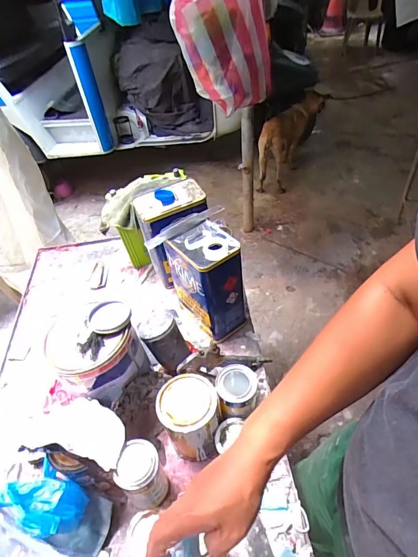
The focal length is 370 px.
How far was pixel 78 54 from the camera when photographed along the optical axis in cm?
193.4

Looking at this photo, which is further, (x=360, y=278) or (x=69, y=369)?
(x=360, y=278)

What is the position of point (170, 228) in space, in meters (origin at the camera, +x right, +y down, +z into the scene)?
(-0.085, -0.110, 0.810)

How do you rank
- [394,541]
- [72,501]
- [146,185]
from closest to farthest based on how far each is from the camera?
[394,541] → [72,501] → [146,185]

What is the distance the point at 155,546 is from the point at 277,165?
2.592 meters

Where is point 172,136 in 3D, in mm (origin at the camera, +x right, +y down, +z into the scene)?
(-254, -992, 2567)

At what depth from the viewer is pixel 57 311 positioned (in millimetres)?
1027

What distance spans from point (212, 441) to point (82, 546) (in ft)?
0.886

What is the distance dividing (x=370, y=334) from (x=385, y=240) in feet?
6.907

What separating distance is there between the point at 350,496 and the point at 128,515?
1.419 feet

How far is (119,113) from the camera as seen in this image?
247.3 centimetres

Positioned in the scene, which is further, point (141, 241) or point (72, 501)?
point (141, 241)

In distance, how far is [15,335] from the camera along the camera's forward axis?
3.156 ft

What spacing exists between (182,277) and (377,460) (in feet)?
1.811

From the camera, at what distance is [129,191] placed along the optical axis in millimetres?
999

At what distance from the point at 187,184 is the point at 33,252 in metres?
0.937

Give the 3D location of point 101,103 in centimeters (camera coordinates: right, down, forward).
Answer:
(-66.6, -108.9, 227.9)

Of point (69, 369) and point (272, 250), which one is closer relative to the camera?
point (69, 369)

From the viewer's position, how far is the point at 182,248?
760mm

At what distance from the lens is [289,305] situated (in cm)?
185.3

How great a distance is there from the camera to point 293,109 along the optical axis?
96.27 inches

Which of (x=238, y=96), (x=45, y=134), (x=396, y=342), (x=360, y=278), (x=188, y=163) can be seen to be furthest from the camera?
(x=188, y=163)

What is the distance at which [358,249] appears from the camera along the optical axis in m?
2.186
